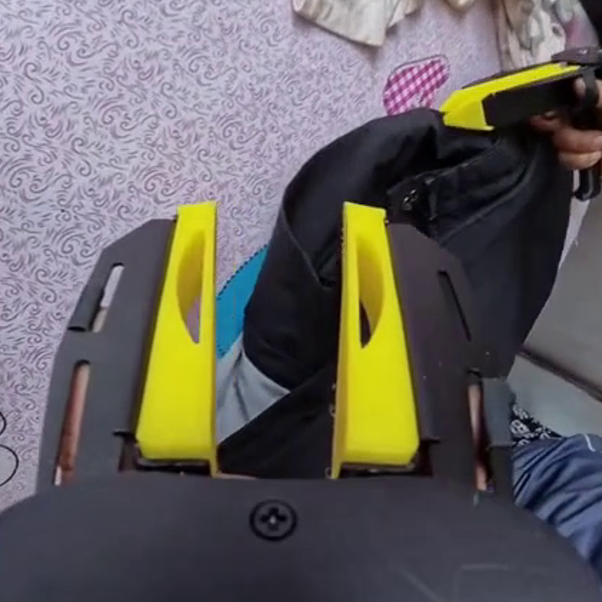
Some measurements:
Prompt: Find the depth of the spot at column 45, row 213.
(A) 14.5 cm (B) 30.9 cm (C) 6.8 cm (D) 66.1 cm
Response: A

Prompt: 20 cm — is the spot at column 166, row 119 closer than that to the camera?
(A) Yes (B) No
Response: A

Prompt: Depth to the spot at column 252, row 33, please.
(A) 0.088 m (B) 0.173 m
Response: B

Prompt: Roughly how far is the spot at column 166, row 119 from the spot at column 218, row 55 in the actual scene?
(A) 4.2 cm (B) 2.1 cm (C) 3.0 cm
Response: A

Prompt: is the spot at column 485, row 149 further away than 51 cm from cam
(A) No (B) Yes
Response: A

